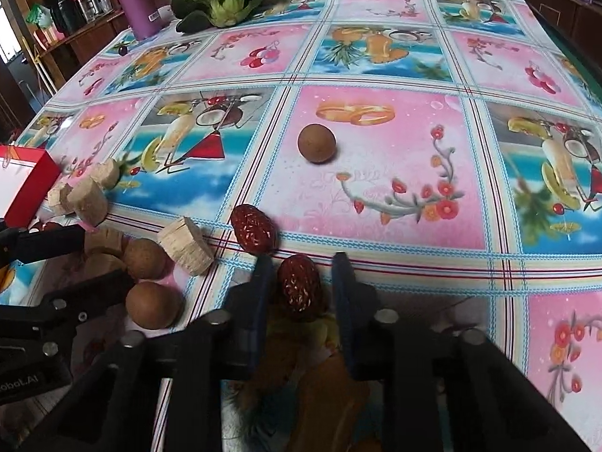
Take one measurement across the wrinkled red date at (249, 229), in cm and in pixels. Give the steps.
Physical size ≈ 1.9 cm
Opposite edges: (235, 235), (272, 221)
Size in the image = √((272 − 235)² + (235 − 221)²) = 40 px
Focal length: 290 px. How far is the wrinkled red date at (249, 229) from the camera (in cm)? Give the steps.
Distance = focal length × physical size ÷ size in the image = 290 × 1.9 ÷ 40 = 13.8 cm
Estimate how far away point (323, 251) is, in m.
0.135
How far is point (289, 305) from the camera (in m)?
0.112
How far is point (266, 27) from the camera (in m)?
0.330
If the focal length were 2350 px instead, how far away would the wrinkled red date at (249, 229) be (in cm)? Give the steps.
Distance = focal length × physical size ÷ size in the image = 2350 × 1.9 ÷ 40 = 111.6 cm
